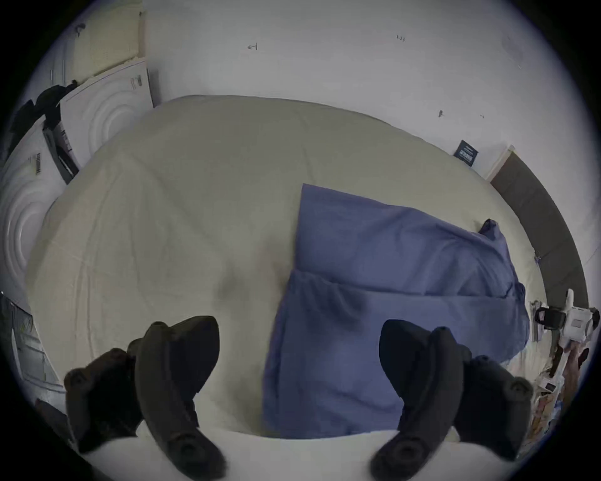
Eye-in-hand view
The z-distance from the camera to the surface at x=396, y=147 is 463 mm.
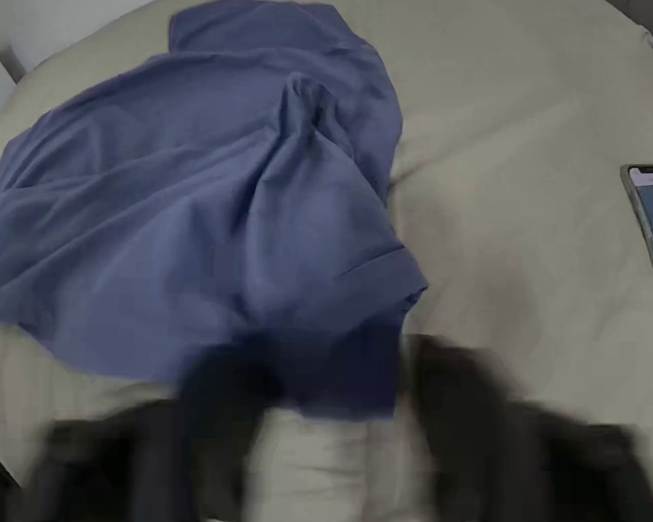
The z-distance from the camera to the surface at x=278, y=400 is 159 mm.
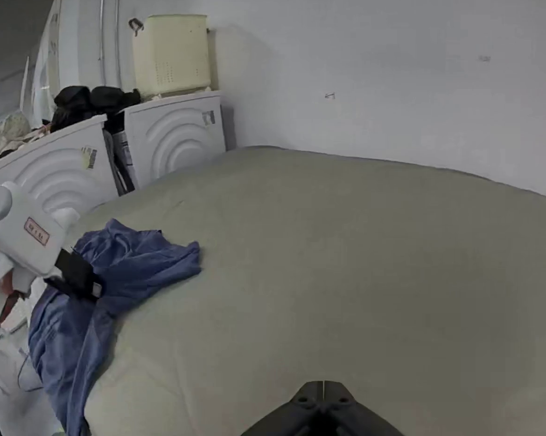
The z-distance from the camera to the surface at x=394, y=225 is 447 mm.
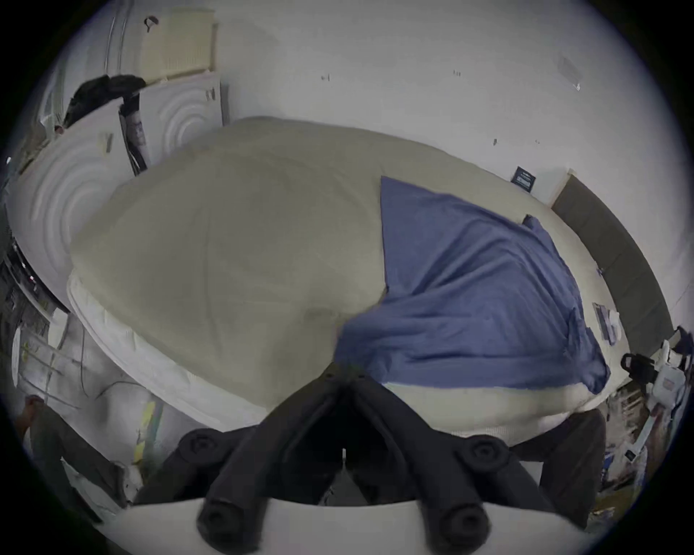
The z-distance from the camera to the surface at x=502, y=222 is 396 mm.
